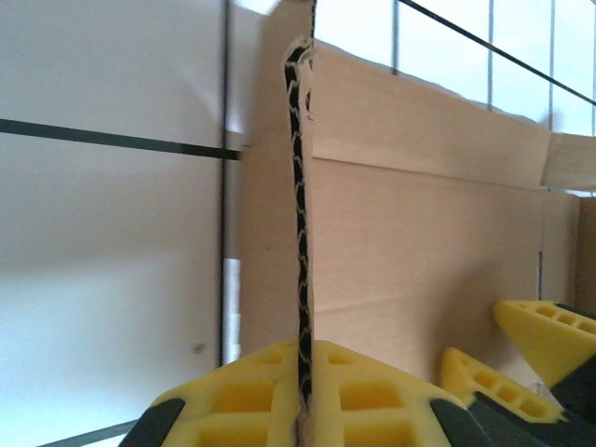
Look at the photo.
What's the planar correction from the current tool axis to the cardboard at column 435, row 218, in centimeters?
8.3 to the right; 2.4 down
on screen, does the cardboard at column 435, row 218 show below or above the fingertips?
above
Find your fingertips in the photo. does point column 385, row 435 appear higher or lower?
lower
